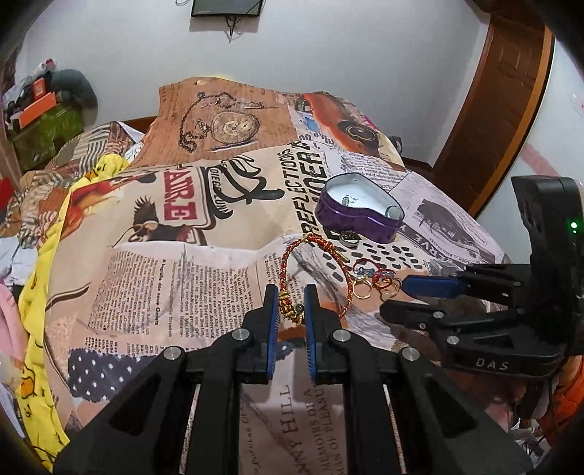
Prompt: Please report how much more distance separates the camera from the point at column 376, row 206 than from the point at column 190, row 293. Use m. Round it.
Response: The depth offset of the point at column 376, row 206 relative to the point at column 190, row 293 is 0.09 m.

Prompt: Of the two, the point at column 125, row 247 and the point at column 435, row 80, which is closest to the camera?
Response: From the camera's viewpoint, the closer of the point at column 125, row 247 and the point at column 435, row 80 is the point at column 125, row 247.

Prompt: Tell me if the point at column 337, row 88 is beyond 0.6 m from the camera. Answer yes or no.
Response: Yes

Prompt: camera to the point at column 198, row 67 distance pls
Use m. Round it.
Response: The camera is separated from the point at column 198, row 67 by 1.00 m.

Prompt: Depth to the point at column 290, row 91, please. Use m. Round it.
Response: In this image, the depth of the point at column 290, row 91 is roughly 1.28 m.

